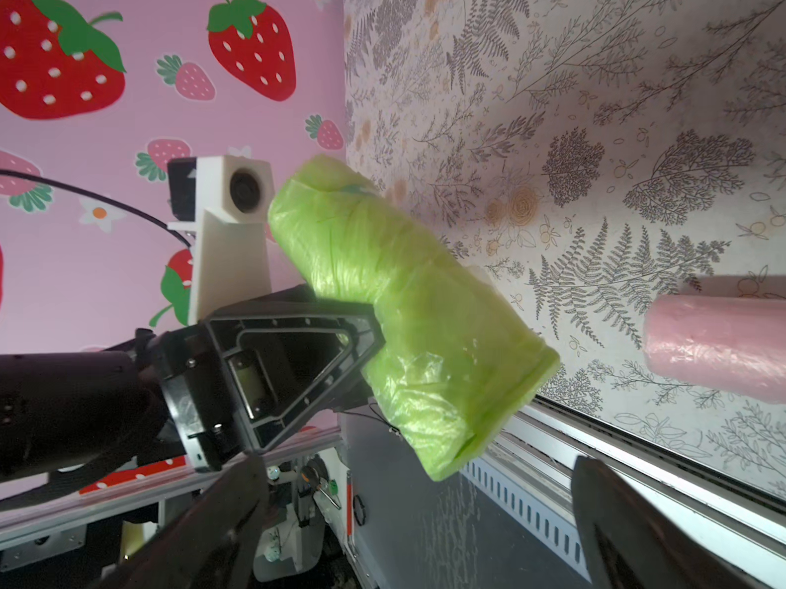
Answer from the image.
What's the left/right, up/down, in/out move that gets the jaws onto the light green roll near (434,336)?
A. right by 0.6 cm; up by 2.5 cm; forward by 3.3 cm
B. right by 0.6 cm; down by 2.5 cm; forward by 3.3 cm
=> A.
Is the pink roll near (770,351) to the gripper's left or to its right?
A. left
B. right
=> B.
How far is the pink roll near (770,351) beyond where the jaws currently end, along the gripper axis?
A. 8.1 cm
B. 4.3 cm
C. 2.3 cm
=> A.
